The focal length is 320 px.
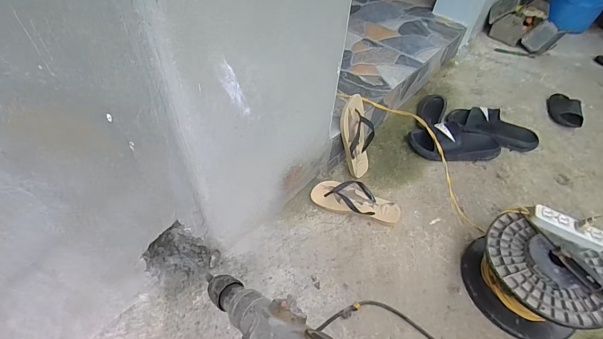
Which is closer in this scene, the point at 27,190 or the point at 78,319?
the point at 27,190

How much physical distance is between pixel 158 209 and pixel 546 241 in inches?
28.85

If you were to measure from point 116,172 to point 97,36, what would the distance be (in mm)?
185

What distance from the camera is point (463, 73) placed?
1253mm

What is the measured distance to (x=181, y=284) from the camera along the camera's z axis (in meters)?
0.66

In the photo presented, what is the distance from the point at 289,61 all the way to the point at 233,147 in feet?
0.54

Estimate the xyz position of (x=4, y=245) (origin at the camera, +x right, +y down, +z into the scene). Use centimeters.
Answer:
(-35.3, 9.0, 37.8)

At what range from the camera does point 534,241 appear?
2.086 feet

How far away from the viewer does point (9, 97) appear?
1.009ft

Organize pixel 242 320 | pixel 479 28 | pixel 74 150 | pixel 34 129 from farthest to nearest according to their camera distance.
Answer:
pixel 479 28
pixel 242 320
pixel 74 150
pixel 34 129

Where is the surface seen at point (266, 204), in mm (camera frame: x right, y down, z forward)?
(-80, 80, 732)

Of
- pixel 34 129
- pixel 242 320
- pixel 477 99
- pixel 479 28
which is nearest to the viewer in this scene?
pixel 34 129

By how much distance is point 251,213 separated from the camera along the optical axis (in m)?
0.70

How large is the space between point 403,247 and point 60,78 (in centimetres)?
71.9

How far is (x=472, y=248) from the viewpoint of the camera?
74.7cm

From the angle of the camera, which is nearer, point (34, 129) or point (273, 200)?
point (34, 129)

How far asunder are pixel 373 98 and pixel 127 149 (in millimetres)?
675

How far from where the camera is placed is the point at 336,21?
538 mm

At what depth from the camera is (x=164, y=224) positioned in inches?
22.70

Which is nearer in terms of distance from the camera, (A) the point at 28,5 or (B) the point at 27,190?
(A) the point at 28,5

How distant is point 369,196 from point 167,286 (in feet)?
1.69

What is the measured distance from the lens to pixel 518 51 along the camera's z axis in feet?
4.46

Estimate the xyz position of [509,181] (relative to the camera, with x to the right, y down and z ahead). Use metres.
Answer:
(0.595, 0.035, 0.909)
